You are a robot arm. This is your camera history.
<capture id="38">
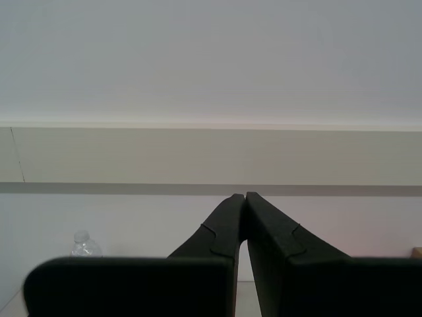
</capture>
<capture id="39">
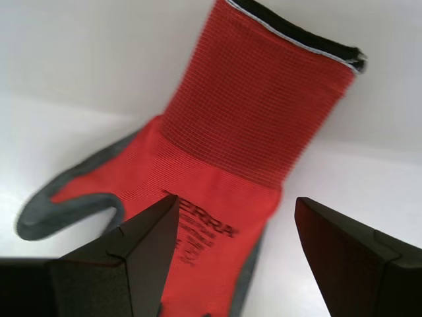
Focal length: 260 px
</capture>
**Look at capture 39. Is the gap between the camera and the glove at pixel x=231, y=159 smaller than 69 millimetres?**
No.

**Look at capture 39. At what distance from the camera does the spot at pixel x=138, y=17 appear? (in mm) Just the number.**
153

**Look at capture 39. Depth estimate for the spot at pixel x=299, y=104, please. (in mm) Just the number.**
122

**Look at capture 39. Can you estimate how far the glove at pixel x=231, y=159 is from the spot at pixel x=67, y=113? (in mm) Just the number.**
120

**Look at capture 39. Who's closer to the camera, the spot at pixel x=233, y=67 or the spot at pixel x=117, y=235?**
spot at pixel x=117, y=235

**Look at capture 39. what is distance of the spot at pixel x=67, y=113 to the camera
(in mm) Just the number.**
172

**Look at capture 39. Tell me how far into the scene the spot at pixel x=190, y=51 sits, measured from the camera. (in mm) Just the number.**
150

